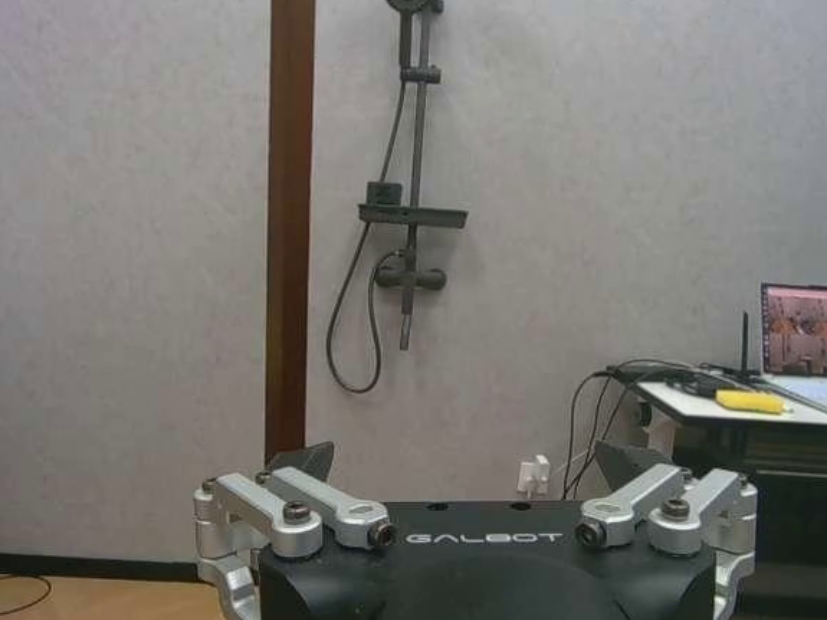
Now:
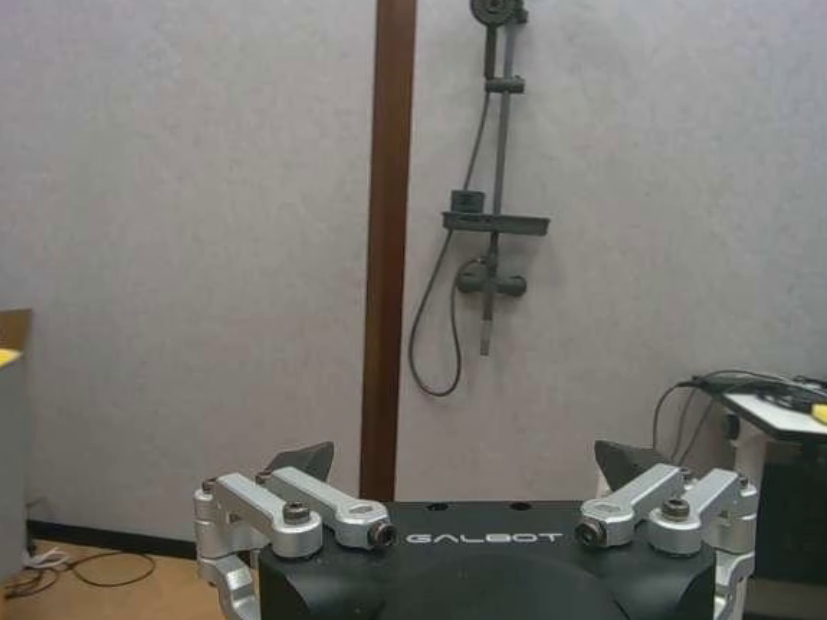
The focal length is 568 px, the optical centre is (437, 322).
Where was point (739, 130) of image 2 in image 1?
[648, 126]
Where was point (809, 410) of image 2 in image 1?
[712, 396]
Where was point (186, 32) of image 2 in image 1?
[73, 3]
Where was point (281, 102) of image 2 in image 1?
[184, 85]
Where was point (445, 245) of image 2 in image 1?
[362, 238]
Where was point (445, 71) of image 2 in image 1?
[359, 58]
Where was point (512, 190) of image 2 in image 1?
[430, 182]
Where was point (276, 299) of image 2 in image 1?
[183, 296]
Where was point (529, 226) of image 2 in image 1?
[448, 219]
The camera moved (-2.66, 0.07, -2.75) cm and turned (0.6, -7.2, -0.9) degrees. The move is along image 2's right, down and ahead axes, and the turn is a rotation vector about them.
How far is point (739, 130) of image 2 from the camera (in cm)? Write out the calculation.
Match in image 1: (648, 126)
Lens distortion: small
Corrected for the turn = (648, 126) rotated by (-0.6, 7.2, 0.9) degrees = (736, 126)
Shift in y = 126 - 130 = -4 px, too small to triangulate
Depth: about 147.6 cm
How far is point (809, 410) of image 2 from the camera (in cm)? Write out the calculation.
Match in image 1: (712, 396)
Lens distortion: small
Corrected for the turn = (712, 396) rotated by (-0.6, 7.2, 0.9) degrees = (805, 413)
Shift in x = 805 - 809 = -4 px, too small to triangulate
Depth: about 115.9 cm
